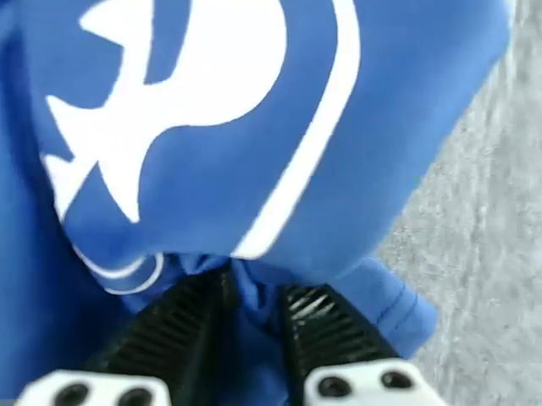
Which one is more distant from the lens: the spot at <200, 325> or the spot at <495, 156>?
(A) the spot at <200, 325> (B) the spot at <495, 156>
B
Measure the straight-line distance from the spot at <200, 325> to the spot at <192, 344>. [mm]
7 millimetres
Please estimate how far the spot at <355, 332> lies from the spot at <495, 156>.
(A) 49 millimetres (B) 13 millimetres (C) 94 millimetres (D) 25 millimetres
C
